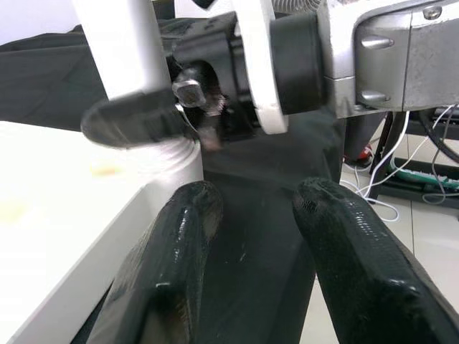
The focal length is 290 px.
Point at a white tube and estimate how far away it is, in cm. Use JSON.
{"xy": [122, 30], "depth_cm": 14.5}
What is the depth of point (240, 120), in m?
0.139
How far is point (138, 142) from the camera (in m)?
0.155
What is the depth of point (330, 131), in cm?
28.7
